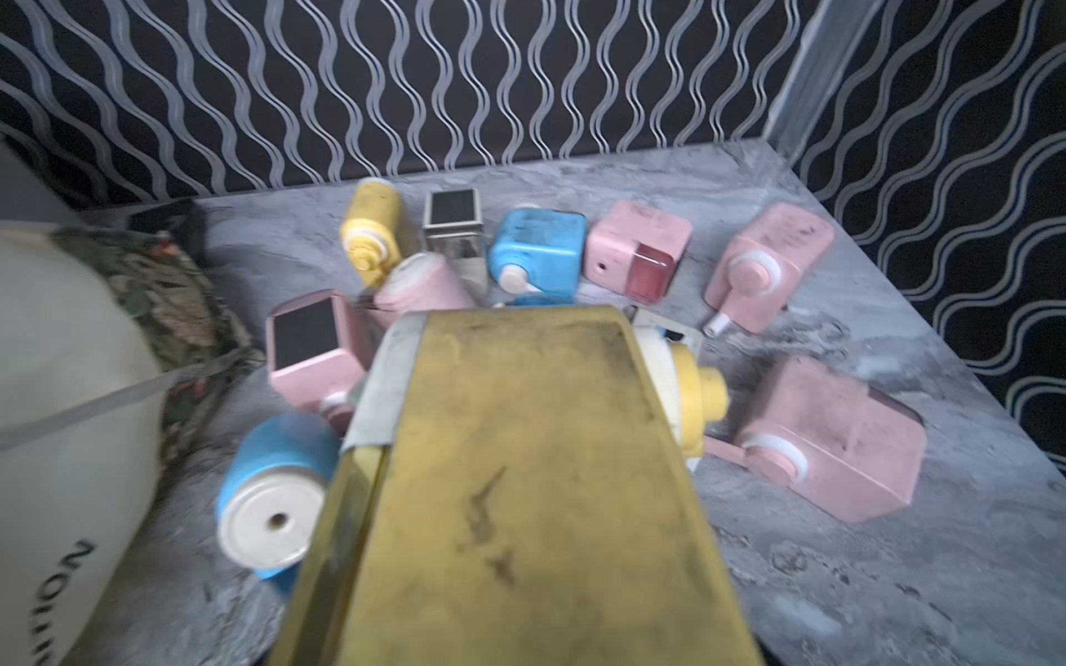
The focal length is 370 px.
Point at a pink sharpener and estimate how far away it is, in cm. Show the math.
Pixel: (634, 246)
Endpoints: (590, 231), (676, 265)
Size in the image = √((676 - 590)² + (265 - 231)²) = 92 px
Actual size ≈ 7.8 cm
Distance = focal length × actual size / size in the image = 370 × 7.8 / 92 = 31.4 cm
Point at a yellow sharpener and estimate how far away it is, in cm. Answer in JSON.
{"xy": [512, 537], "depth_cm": 5.6}
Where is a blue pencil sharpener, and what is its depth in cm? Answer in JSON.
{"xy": [534, 255], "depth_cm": 32.6}
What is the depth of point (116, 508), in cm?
21.7
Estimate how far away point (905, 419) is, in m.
0.220
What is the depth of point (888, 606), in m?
0.216
